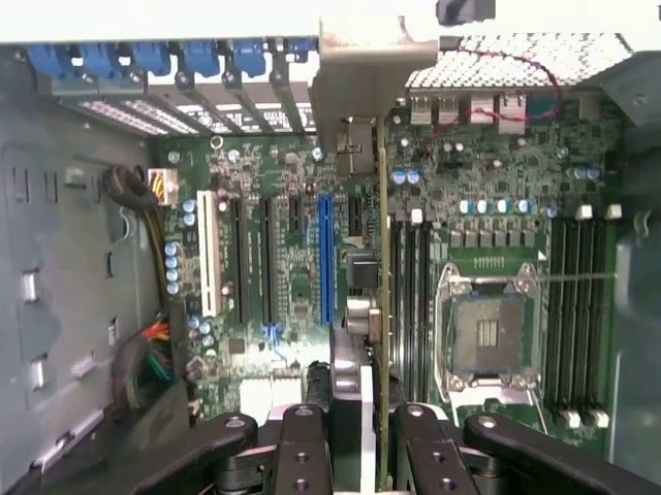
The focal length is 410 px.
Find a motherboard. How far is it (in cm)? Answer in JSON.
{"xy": [503, 211], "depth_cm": 27.8}
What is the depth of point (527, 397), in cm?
29.2
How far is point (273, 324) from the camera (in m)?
0.289
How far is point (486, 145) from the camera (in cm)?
28.1
